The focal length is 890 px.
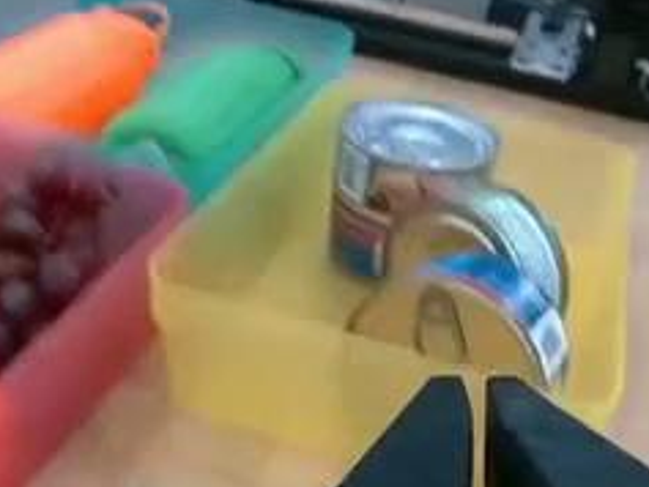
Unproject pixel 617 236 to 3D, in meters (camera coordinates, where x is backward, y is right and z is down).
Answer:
(-0.471, 0.159, -0.004)

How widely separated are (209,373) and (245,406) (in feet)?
0.07

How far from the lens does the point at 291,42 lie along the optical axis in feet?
2.00

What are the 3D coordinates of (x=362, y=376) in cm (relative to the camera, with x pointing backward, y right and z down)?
(-32.4, 1.5, 4.9)

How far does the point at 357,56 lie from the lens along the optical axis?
762mm

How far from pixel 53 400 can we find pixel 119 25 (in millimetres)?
307

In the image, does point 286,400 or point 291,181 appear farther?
point 291,181

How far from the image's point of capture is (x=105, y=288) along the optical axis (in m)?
0.34

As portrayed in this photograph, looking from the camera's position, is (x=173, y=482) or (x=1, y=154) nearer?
(x=173, y=482)

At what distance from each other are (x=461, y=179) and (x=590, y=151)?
114mm

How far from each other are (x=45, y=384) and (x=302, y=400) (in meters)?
0.09

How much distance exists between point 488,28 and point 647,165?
0.829ft

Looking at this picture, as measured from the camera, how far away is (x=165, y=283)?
330 millimetres

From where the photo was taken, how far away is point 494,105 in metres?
0.70

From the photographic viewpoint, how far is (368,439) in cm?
34.4

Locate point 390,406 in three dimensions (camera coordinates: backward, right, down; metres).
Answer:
(-0.329, 0.025, 0.061)

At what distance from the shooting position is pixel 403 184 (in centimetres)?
42.1

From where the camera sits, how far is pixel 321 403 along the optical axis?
339 mm

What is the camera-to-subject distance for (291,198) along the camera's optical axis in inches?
18.85

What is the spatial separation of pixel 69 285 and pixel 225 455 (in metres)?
0.09
